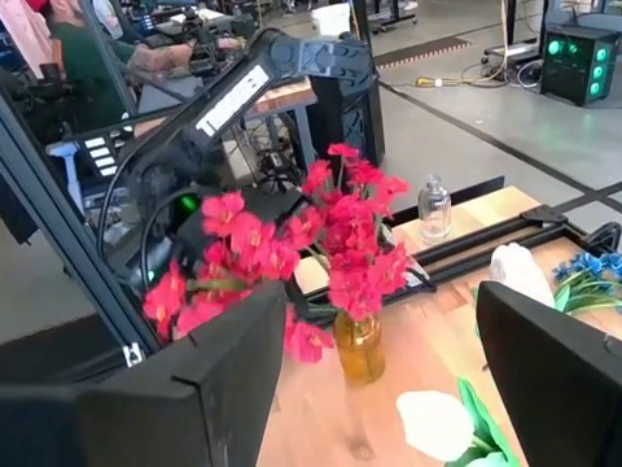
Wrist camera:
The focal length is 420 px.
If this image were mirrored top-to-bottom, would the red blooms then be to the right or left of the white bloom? left
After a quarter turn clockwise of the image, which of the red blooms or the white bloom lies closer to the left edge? the white bloom
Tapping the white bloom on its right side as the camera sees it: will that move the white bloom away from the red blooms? no
